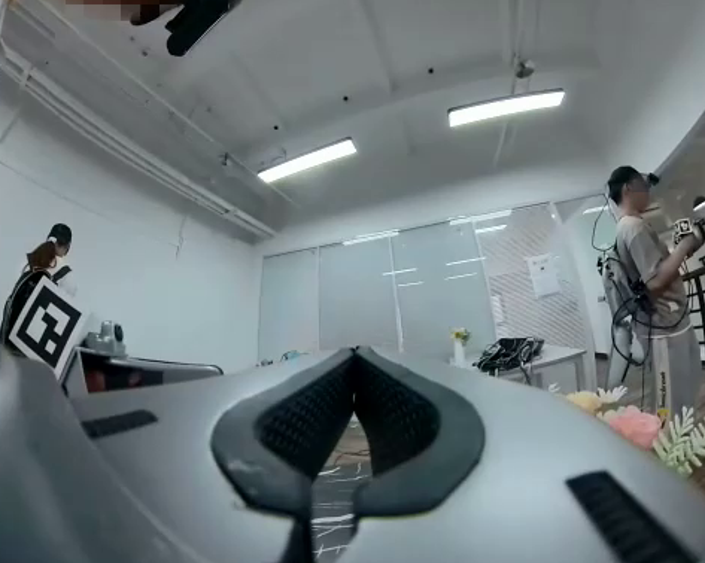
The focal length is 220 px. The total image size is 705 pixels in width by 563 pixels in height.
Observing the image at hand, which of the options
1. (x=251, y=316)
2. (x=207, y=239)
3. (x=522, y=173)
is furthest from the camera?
(x=251, y=316)

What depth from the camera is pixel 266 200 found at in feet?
12.49

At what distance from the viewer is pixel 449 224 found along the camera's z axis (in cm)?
262.2

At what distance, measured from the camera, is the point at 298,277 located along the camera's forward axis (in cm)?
337.5

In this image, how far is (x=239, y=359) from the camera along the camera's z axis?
320.1 centimetres

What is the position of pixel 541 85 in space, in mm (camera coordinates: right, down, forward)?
(2252, -2178, 1488)

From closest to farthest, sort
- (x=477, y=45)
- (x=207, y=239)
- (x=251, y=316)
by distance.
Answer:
(x=477, y=45) < (x=207, y=239) < (x=251, y=316)

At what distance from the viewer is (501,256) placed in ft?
7.61

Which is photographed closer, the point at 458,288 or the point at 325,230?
the point at 458,288

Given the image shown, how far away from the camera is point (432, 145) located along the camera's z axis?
9.012 feet

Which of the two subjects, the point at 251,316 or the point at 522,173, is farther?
the point at 251,316

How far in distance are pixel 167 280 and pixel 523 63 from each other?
4302mm

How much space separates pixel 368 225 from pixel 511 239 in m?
1.88

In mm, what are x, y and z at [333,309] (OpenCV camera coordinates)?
(-263, 378, 3063)

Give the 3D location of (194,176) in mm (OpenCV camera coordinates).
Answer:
(-2353, -1451, 2660)

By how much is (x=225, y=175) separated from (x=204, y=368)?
12.879 feet

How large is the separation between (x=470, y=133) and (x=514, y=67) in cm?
152.3

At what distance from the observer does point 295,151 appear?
2716mm

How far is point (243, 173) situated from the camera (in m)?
3.05

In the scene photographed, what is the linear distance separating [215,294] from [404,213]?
293.3 cm

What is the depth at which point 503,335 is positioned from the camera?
7.255ft

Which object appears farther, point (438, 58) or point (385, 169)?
point (385, 169)

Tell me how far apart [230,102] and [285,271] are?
256.1 cm
